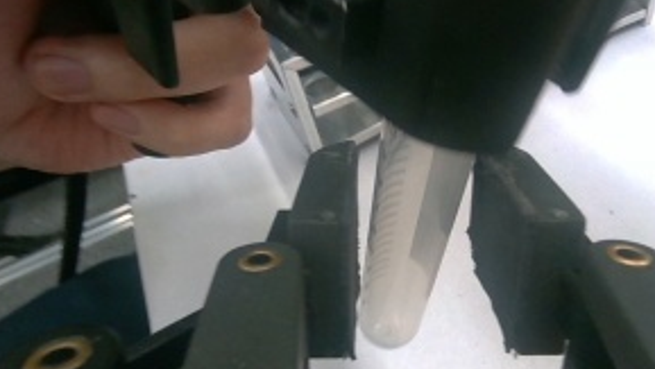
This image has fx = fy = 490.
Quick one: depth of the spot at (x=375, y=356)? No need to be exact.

8 in

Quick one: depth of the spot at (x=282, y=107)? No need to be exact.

13 in

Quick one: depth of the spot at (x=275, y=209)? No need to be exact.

11 in

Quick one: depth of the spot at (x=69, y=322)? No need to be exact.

11 in

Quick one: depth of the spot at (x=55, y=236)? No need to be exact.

50 in

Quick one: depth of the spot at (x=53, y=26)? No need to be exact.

5 in

